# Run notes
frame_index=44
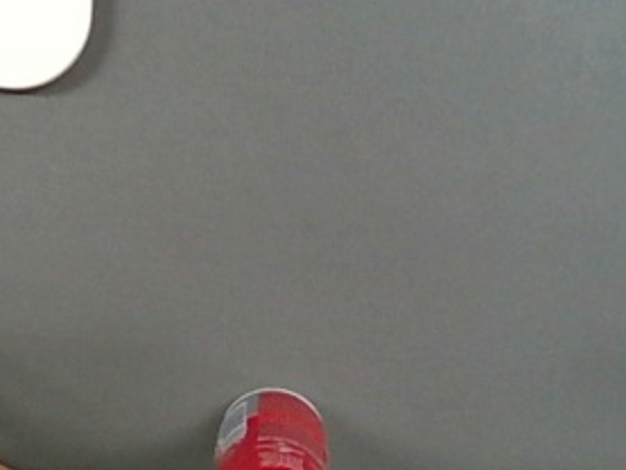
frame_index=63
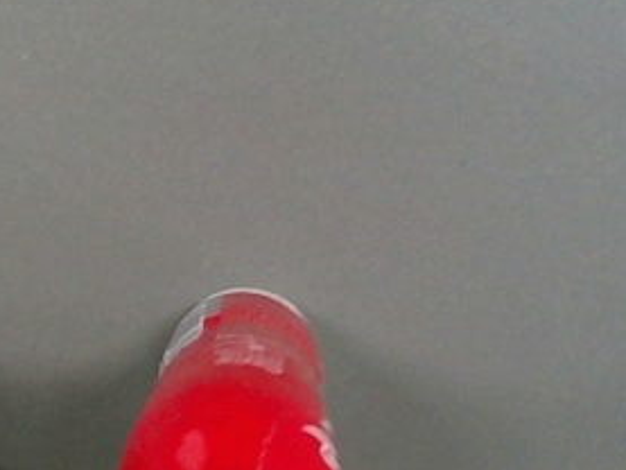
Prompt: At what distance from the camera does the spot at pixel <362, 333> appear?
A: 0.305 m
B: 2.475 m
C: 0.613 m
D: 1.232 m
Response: A

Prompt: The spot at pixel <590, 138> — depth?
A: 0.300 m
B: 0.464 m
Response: A

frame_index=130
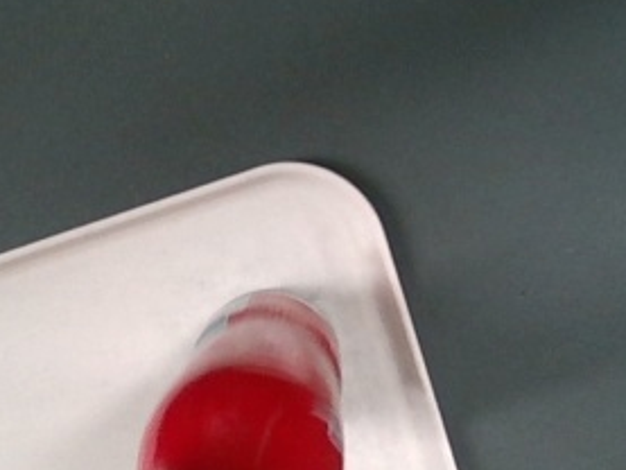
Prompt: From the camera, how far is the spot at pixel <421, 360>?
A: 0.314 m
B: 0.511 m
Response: A

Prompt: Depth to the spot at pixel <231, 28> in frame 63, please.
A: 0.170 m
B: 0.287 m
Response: B

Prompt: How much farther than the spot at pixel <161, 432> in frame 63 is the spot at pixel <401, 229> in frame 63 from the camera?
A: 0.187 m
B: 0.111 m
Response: B

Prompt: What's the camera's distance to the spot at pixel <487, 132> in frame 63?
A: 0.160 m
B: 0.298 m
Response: B

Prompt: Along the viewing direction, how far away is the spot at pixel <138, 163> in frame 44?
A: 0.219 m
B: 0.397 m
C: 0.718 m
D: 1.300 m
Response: B

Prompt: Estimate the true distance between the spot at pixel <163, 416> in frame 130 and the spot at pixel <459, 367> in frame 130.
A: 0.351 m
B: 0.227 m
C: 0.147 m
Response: C

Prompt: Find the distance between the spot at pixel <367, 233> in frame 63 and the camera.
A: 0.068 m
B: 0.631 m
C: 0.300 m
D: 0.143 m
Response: C

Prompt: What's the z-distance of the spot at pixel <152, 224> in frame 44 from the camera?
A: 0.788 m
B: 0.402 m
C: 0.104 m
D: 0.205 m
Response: B

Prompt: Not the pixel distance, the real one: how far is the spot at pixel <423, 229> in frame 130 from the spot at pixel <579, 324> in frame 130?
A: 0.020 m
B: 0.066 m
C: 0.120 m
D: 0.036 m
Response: B

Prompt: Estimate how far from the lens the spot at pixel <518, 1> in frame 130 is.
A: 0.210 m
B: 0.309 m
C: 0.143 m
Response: B

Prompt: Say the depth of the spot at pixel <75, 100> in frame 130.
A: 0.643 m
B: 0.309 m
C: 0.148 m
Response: B

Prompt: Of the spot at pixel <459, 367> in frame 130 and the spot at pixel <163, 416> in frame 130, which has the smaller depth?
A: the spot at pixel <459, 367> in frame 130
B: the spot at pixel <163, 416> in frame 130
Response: B

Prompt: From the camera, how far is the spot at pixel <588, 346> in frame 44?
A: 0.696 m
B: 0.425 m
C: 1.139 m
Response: B

